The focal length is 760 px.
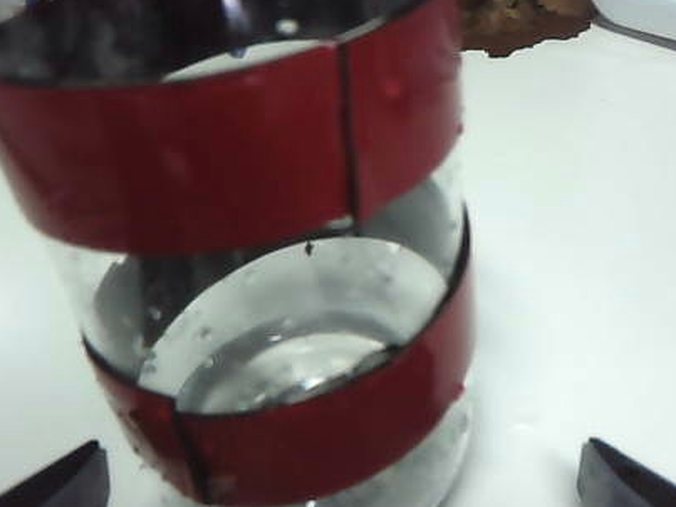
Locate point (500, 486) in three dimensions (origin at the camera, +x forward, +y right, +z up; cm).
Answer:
(14.5, 3.1, -4.4)

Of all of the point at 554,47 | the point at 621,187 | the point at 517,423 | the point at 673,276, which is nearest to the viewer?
the point at 517,423

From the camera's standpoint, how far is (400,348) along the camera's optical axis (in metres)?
0.104

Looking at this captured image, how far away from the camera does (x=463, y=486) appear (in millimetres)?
146

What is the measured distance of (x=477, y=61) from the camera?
28.9 centimetres

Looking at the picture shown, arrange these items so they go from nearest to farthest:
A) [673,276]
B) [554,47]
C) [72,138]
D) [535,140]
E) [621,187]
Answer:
[72,138]
[673,276]
[621,187]
[535,140]
[554,47]

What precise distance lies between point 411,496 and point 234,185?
0.244 feet

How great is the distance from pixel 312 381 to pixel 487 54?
0.220 m

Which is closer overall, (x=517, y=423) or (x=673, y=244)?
(x=517, y=423)

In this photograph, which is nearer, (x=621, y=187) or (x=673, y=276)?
(x=673, y=276)

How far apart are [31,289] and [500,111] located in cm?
15.8

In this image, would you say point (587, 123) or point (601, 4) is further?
point (601, 4)

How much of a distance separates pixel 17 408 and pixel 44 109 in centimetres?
12.4

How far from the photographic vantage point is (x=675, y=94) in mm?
248

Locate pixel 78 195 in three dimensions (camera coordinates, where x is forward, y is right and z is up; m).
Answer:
(0.081, -0.028, 0.006)

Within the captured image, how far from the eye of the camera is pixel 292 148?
0.255ft

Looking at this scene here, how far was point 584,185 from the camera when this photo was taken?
8.52 inches

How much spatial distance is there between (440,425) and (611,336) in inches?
2.46

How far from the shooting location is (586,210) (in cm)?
20.7

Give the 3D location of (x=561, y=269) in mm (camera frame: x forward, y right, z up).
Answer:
(190, 55, -4)

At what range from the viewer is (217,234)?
0.268ft

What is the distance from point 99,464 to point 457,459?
0.219ft

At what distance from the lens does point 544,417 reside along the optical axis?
156 millimetres
